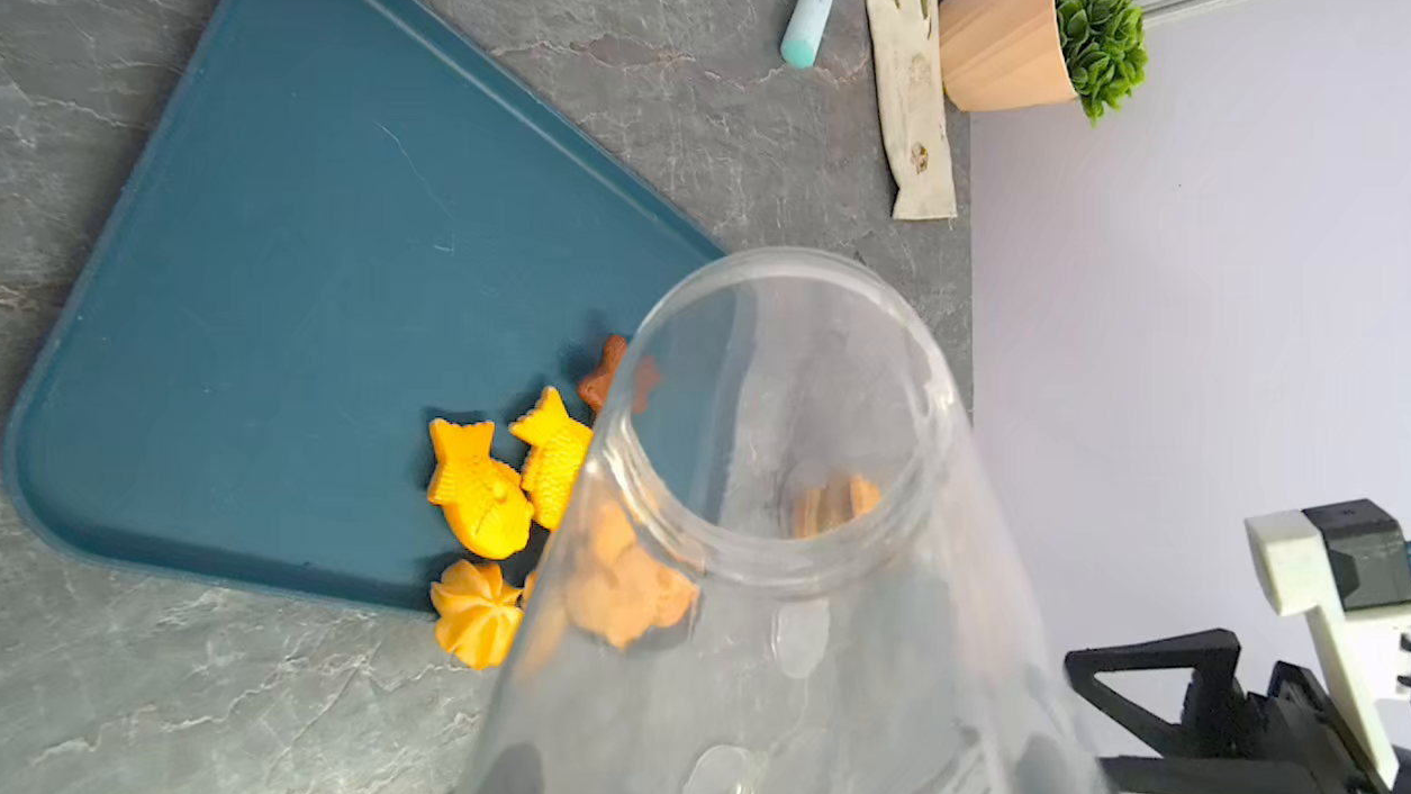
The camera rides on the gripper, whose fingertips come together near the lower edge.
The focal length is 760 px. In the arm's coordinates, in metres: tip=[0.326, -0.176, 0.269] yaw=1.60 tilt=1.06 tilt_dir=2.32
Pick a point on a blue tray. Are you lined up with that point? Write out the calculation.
Blue tray: at (279, 250)
Spot straight below the gripper: (137, 599)
Gap right in the image ≈ 0.029 m
Gap up in the image ≈ 0.112 m
Image right, in the arm's axes = (cos(yaw), sin(yaw)) = (cos(1.60), sin(1.60)) = (-0.029, 1.000)
Image up, in the arm's axes = (-sin(yaw), cos(yaw)) = (-1.000, -0.029)
Move = gap right · image right + gap up · image up = 0.029 · (-0.029, 1.000) + 0.112 · (-1.000, -0.029) = (-0.113, 0.026) m
Goal = tip + move = (0.326, -0.176) + (-0.113, 0.026) = (0.213, -0.150) m
Distance to move = √((-0.113)² + 0.026²) = 0.116 m
Lined up (within 0.02 m)? 0.116 ≥ 0.02, so no
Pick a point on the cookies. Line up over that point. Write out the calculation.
Cookies: at (490, 483)
Spot straight below the gripper: (137, 599)
Gap right in the image ≈ 0.112 m
Gap up in the image ≈ 0.033 m
Image right, in the arm's axes = (cos(yaw), sin(yaw)) = (cos(1.60), sin(1.60)) = (-0.029, 1.000)
Image up, in the arm's axes = (-sin(yaw), cos(yaw)) = (-1.000, -0.029)
Move = gap right · image right + gap up · image up = 0.112 · (-0.029, 1.000) + 0.033 · (-1.000, -0.029) = (-0.036, 0.111) m
Goal = tip + move = (0.326, -0.176) + (-0.036, 0.111) = (0.290, -0.065) m
Distance to move = √((-0.036)² + 0.111²) = 0.117 m
Lined up before the move (within 0.02 m)? 0.117 ≥ 0.02, so no
